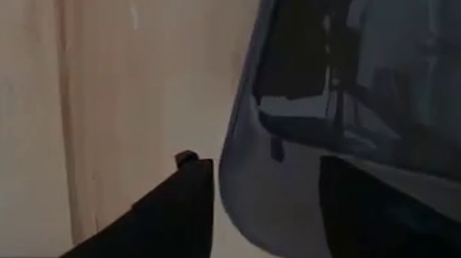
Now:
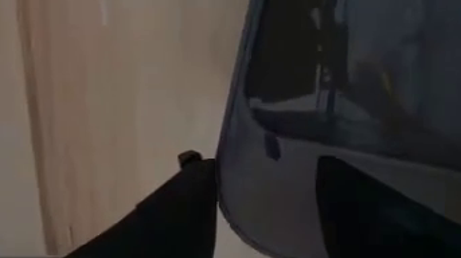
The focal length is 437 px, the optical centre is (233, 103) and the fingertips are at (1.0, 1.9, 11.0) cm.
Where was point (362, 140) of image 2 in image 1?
[369, 148]
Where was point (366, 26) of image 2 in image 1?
[380, 31]
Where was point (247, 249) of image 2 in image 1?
[260, 250]
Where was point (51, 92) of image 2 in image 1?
[83, 95]
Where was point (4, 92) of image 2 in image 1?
[40, 94]
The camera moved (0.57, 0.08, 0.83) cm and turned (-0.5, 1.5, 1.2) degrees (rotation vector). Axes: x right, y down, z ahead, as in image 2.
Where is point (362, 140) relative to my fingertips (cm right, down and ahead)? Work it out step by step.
Match in image 1: (369, 148)
Lens distortion: small
Corrected for the turn = (369, 148) rotated by (0.5, -1.5, -1.2) degrees = (357, 141)
Shift in x = 357 − 362 = -5 px, too small to triangulate
Estimated depth ≈ 19.3 cm
Right of the camera = (x − centre x) × depth ÷ focal length = (362 − 233) × 19.3 ÷ 437 = 5.7 cm
Down from the camera = (y − centre y) × depth ÷ focal length = (140 − 103) × 19.3 ÷ 437 = 1.6 cm
Offset = (right, down, depth) − fingertips = (5.7, 1.6, 19.3) − (1.0, 1.9, 11.0) = (4.7, -0.3, 8.3) cm
If I closed now, would that point be between the fingertips? no
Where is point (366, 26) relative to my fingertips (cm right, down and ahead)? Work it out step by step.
Match in image 1: (380, 31)
Lens distortion: small
Corrected for the turn = (380, 31) rotated by (0.5, -1.5, -1.2) degrees = (366, 25)
Shift in y = 25 − 26 = -1 px, too small to triangulate
Estimated depth ≈ 18.2 cm
Right of the camera = (x − centre x) × depth ÷ focal length = (366 − 233) × 18.2 ÷ 437 = 5.5 cm
Down from the camera = (y − centre y) × depth ÷ focal length = (26 − 103) × 18.2 ÷ 437 = -3.2 cm
Offset = (right, down, depth) − fingertips = (5.5, -3.2, 18.2) − (1.0, 1.9, 11.0) = (4.5, -5.1, 7.2) cm
If I closed now, would that point be between the fingertips? no
